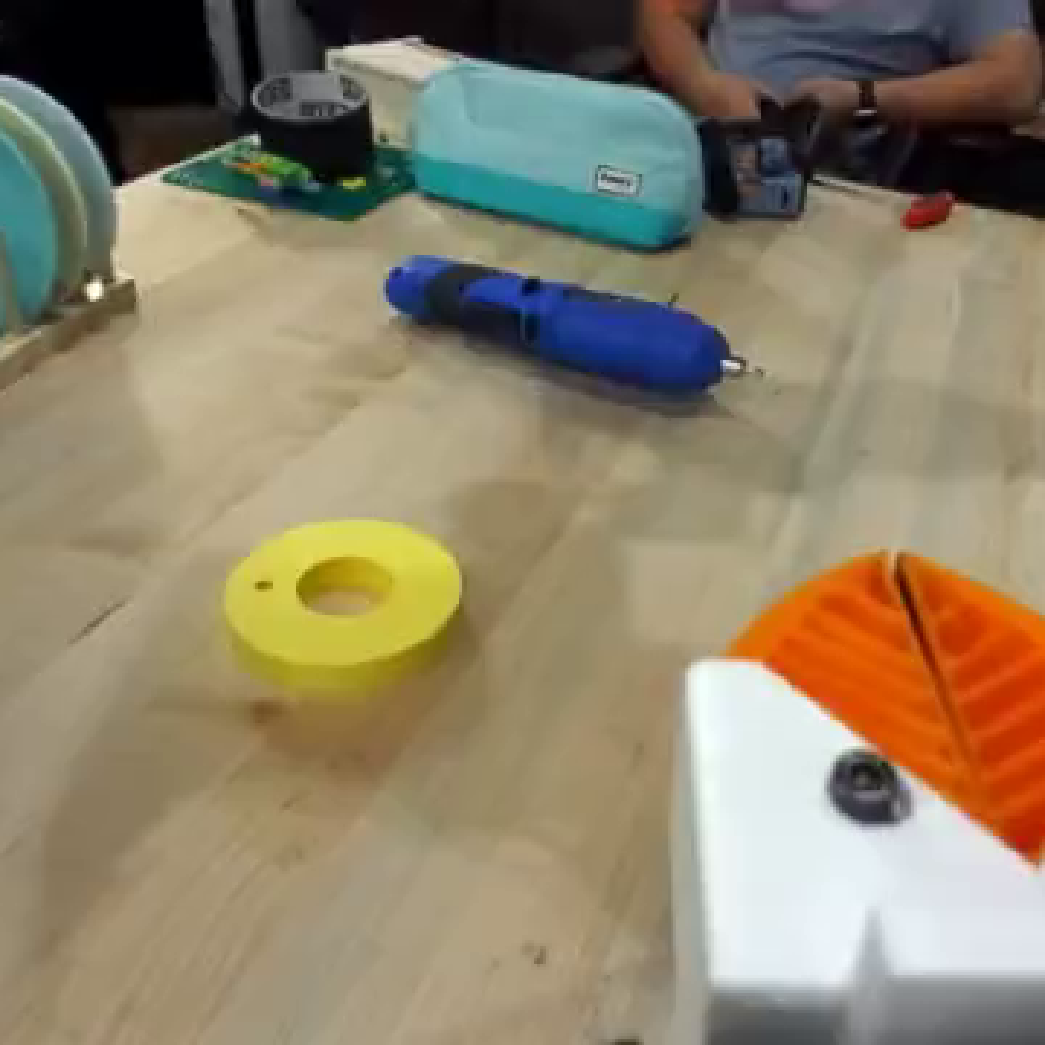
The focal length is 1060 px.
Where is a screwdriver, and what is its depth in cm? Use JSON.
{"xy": [558, 320], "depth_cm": 58.2}
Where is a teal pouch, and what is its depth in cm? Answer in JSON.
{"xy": [558, 149], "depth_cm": 76.1}
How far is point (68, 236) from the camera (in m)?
0.54
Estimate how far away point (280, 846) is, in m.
0.33
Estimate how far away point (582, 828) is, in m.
0.35
